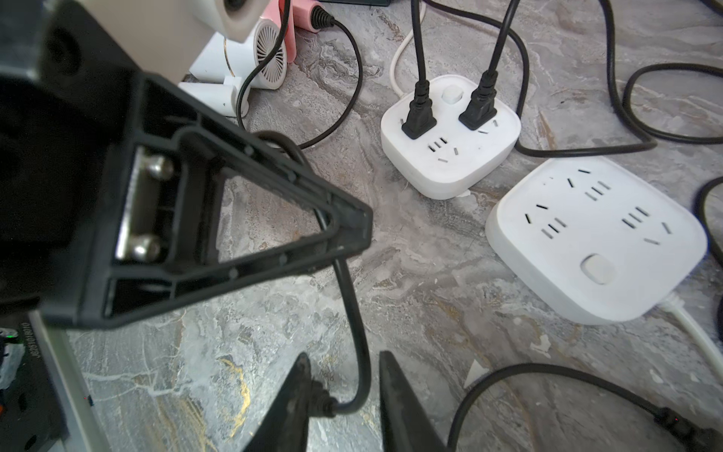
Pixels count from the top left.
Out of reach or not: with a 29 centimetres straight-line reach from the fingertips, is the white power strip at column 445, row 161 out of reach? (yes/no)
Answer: no
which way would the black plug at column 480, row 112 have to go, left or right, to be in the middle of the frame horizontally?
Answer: left
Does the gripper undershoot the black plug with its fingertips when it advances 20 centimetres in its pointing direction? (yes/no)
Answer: no
